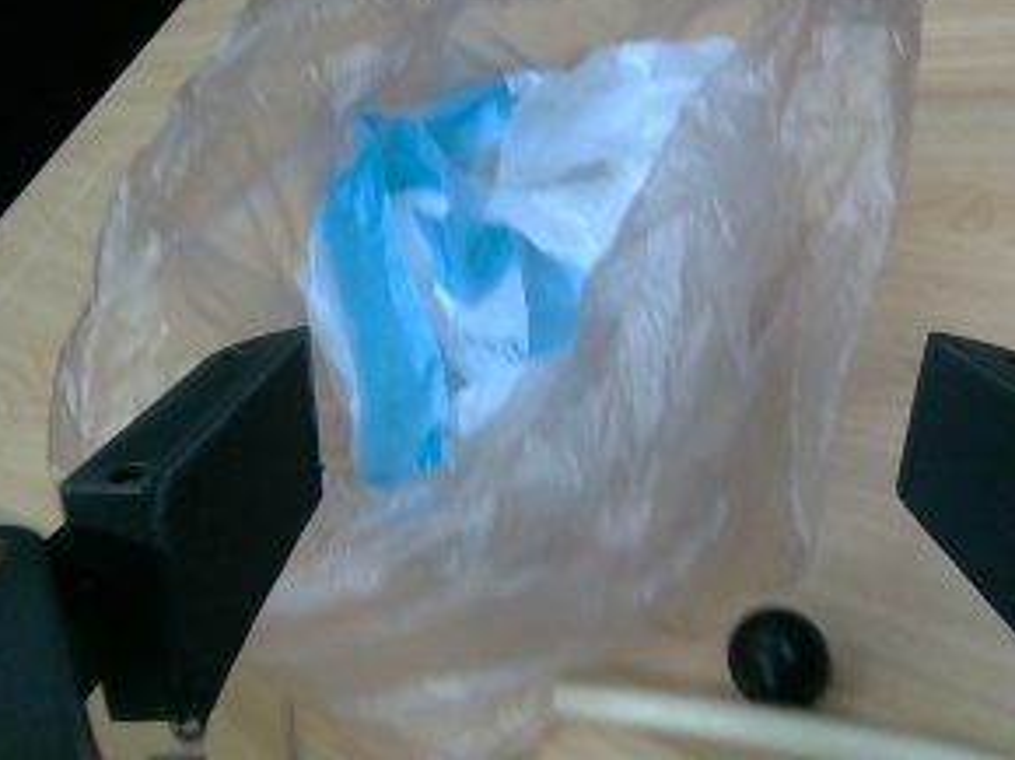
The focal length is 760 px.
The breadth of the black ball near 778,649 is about 23 mm.
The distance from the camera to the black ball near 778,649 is 182 mm.
